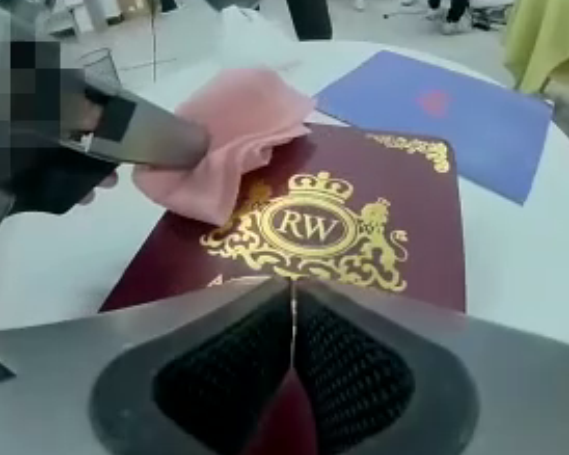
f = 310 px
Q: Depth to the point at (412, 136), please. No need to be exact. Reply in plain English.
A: 0.18m from the camera.
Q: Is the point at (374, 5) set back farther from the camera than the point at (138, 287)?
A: yes
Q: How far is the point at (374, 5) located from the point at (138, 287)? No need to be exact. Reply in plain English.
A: Roughly 2.92m in a straight line.
